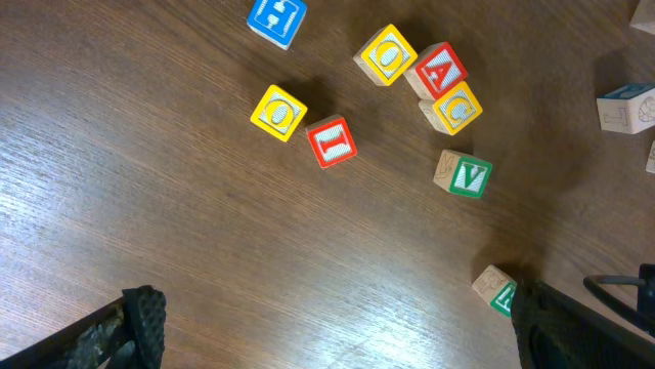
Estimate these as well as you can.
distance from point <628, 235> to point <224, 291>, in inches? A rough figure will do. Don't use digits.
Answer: sixteen inches
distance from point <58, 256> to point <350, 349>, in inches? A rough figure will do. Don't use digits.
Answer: eleven inches
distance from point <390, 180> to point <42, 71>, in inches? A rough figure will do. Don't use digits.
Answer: eleven inches
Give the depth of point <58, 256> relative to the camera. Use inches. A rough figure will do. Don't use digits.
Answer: eleven inches
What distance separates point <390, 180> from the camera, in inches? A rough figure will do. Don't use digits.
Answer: eleven inches
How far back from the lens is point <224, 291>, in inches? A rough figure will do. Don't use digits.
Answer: twelve inches
